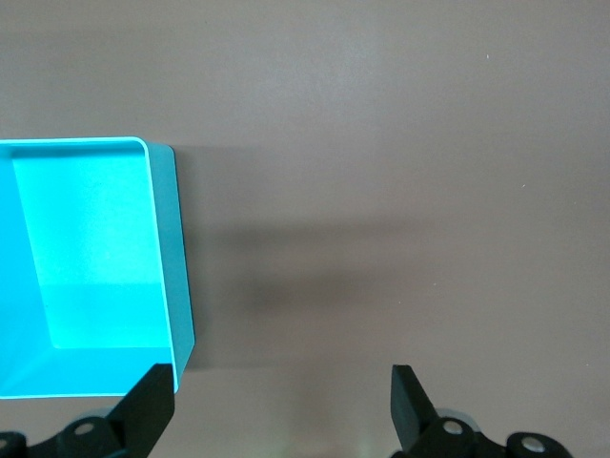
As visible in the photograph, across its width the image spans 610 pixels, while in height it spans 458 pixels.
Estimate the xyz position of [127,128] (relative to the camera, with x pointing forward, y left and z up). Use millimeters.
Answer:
(488, 240, 139)

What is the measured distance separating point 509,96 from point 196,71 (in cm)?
40.4

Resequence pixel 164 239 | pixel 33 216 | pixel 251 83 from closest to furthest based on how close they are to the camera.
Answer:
pixel 164 239 → pixel 251 83 → pixel 33 216

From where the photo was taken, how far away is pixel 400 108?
0.479 m

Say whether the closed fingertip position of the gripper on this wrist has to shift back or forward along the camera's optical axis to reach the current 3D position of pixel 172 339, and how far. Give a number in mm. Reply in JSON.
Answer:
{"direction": "forward", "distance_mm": 280}

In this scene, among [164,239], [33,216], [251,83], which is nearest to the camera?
[164,239]

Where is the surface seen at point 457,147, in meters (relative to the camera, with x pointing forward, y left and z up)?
(0.491, -0.200, 0.114)

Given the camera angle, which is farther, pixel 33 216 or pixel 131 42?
pixel 33 216

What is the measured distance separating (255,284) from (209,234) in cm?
10.0

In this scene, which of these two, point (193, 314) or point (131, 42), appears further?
point (193, 314)

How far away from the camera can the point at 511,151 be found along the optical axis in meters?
0.491

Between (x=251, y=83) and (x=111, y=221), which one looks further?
(x=111, y=221)

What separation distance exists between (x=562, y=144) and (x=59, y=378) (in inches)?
29.35

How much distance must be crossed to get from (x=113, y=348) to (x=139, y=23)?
1.511ft

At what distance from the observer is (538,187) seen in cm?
50.3

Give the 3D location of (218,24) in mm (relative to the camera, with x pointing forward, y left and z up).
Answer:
(455, 111, 259)

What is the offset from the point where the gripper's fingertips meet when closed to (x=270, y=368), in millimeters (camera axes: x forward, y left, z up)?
(415, 49, -151)

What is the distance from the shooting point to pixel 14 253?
49.6 cm

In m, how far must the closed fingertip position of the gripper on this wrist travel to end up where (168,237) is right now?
0.333

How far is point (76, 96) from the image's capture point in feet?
1.569

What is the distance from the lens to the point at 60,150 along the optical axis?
49.2cm

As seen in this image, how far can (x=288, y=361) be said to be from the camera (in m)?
0.575

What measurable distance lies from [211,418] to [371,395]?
0.265 meters

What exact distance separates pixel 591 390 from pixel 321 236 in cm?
50.2

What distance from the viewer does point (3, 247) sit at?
478mm

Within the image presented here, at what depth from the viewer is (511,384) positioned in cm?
58.3

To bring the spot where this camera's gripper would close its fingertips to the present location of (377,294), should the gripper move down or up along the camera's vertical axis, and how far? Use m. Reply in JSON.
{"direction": "down", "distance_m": 0.028}
